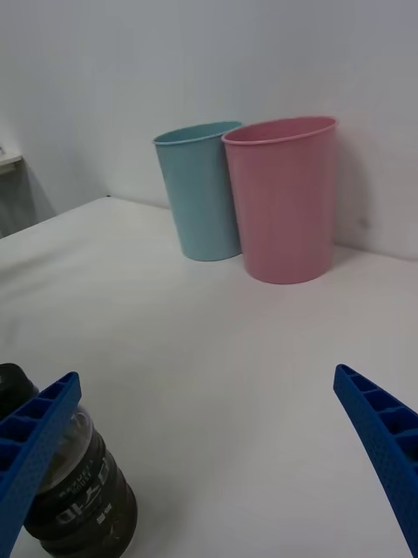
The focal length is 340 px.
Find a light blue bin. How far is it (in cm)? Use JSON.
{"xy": [195, 169], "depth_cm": 55.9}
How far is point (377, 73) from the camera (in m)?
0.458
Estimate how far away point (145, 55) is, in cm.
73.8
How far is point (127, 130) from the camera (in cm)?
91.3
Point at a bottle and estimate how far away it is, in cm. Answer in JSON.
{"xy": [83, 499], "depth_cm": 21.9}
